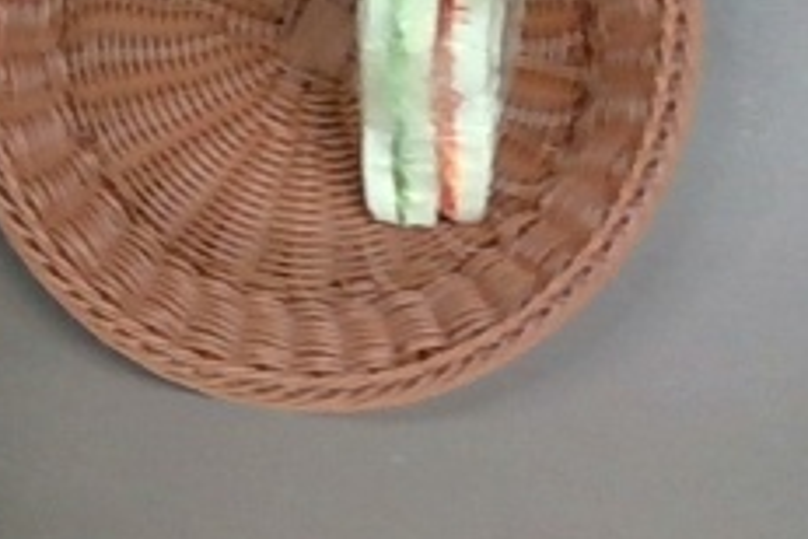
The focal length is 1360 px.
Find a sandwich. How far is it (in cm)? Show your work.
Pixel: (442, 26)
Edge pixels: (358, 25), (508, 45)
Apparent size = √((508 − 358)² + (45 − 25)²) = 151 px
Real size ≈ 5.5 cm
Distance from the camera = focal length × real size / apparent size = 1360 × 5.5 / 151 = 49.5 cm
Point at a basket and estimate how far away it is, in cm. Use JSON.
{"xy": [134, 19], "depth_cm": 56.3}
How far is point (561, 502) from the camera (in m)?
0.613
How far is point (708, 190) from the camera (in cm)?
59.0
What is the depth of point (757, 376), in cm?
60.4
